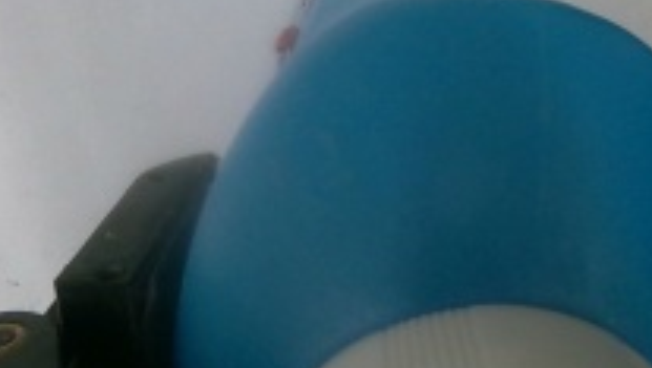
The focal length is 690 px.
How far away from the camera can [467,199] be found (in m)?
0.063

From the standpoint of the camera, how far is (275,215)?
0.067 metres

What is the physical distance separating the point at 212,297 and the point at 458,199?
0.028m

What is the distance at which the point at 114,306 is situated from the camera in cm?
7.4

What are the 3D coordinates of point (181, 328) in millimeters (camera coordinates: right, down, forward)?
(-16, 16, 79)

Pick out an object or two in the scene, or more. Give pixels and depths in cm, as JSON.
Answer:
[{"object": "blue bottle", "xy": [458, 209], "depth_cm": 6.3}]

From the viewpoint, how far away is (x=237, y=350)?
70 mm

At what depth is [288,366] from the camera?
0.067 metres

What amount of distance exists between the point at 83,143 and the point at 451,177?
197mm

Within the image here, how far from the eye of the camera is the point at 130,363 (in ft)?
0.249

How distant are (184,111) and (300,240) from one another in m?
0.175

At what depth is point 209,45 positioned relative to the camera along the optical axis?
0.226m

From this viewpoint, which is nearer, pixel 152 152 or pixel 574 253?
pixel 574 253

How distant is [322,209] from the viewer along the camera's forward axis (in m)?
0.065

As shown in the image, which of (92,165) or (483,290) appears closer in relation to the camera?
(483,290)

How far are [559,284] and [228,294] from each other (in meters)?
0.032

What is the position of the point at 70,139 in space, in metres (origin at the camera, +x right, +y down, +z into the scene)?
(-0.087, -0.015, 0.235)
